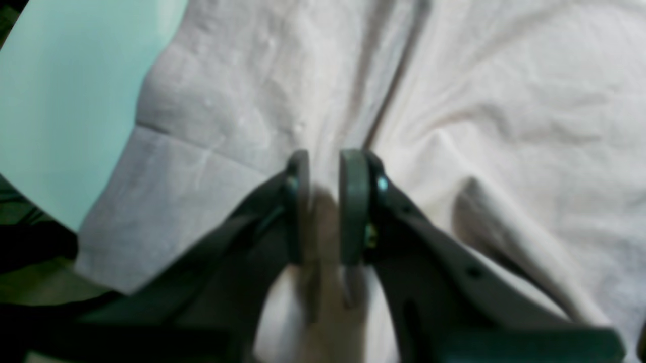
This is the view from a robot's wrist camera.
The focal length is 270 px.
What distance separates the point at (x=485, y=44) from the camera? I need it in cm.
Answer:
15.6
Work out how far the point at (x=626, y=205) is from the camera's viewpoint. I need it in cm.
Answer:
14.7
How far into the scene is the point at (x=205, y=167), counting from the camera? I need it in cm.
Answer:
15.2
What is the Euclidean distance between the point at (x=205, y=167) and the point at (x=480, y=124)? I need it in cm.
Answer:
15.5
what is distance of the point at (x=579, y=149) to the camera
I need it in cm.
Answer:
15.1
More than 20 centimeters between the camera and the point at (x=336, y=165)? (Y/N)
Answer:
N.
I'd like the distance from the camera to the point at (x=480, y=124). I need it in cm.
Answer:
15.3
